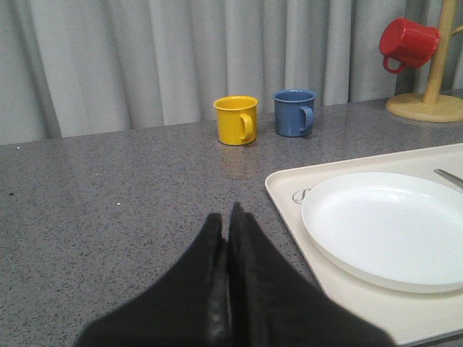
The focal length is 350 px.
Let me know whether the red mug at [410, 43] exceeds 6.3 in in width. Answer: No
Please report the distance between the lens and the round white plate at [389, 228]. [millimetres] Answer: About 379 mm
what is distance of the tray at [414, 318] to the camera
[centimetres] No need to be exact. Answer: About 28 cm
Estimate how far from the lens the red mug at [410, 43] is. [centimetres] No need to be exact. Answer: About 61 cm
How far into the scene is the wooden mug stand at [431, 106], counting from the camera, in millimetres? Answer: About 697 mm
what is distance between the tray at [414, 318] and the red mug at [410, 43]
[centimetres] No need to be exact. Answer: About 49 cm
